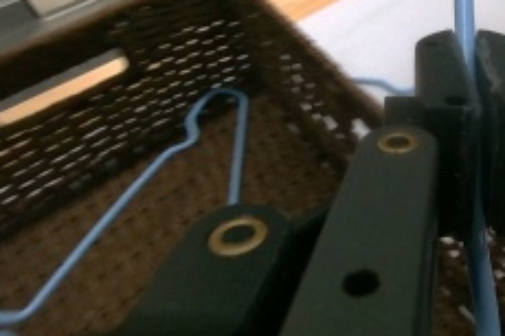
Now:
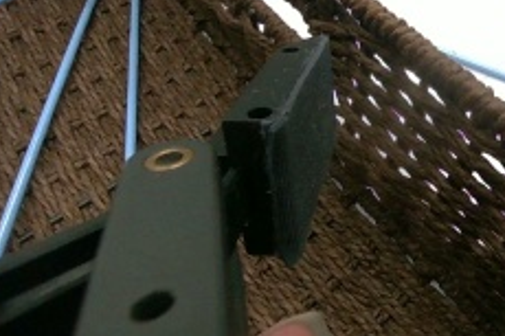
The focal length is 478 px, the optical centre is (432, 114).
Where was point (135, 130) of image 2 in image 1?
hidden
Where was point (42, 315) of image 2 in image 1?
on the gripper
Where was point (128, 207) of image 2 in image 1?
on the gripper
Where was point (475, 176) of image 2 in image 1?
out of view
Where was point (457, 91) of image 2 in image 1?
out of view
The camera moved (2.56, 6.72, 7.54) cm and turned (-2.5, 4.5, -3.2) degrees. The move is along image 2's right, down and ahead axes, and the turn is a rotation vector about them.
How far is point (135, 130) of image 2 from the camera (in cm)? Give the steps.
Match in image 1: hidden, so can't triangulate
Depth by eye ≈ 24.1 cm
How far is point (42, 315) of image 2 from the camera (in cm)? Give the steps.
Match in image 1: it moves with the camera, so can't triangulate
Depth by eye ≈ 6.2 cm
